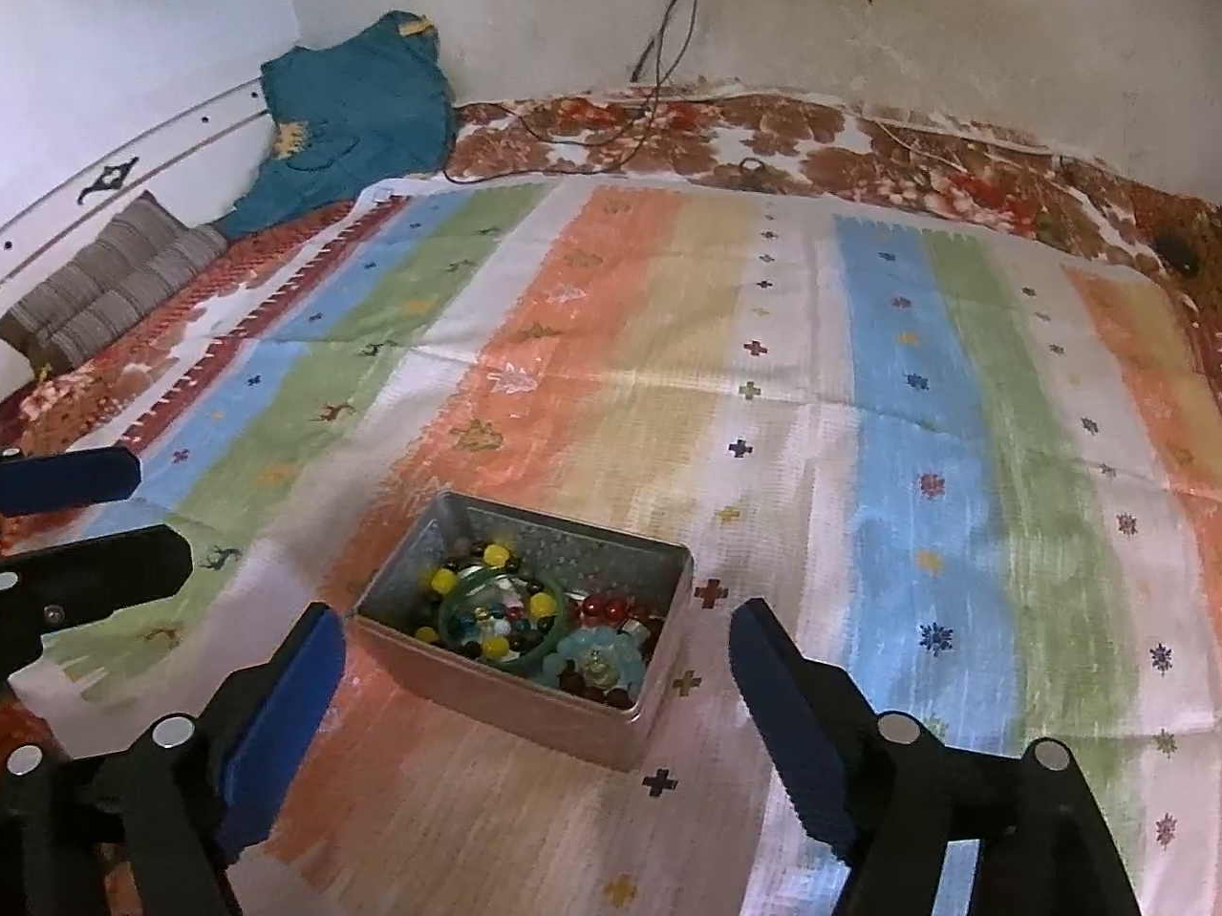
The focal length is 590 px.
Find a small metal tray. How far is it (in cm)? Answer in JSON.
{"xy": [582, 556], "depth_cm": 30.2}
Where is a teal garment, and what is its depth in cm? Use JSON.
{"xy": [369, 112], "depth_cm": 92.3}
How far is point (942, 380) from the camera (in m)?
0.41
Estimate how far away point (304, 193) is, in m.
0.87
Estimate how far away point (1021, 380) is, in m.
0.39
